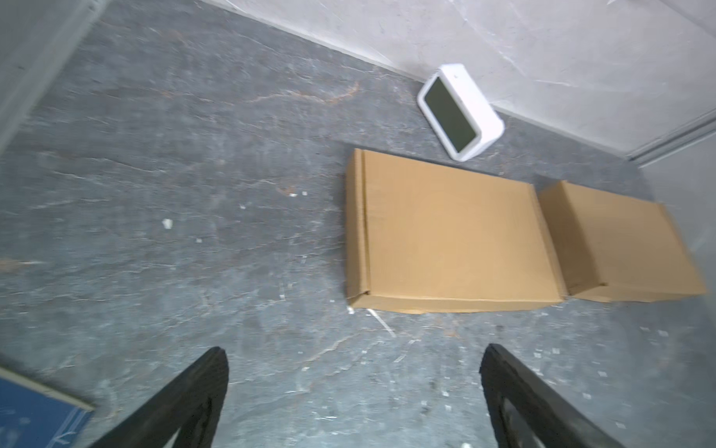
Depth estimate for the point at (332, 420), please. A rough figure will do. 10 in.
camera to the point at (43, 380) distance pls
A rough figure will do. 8 in.
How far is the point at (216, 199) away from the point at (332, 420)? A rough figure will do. 10 in.
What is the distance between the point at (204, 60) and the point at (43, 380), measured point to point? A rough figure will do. 14 in.
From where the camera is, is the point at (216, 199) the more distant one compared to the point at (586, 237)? Nope.
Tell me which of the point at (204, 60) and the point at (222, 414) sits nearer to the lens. The point at (222, 414).
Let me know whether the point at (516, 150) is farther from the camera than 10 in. Yep.
